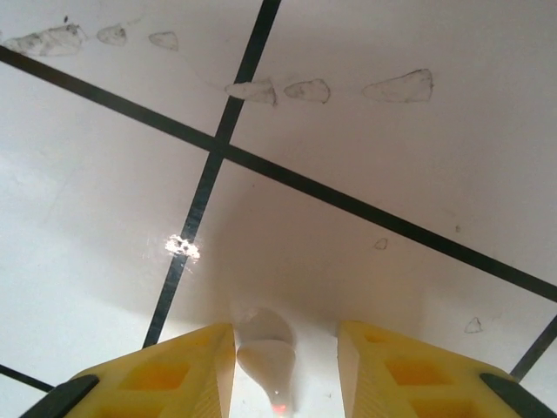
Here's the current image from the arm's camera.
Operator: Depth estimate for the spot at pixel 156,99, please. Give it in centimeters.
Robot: about 8.5 centimeters
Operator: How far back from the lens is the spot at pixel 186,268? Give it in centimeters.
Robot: about 9.7 centimeters
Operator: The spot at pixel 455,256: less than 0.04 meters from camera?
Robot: no
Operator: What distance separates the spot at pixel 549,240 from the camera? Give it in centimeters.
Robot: about 8.4 centimeters
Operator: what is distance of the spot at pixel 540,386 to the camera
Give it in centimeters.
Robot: about 9.6 centimeters
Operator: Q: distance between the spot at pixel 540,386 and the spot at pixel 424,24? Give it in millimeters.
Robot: about 101 millimeters
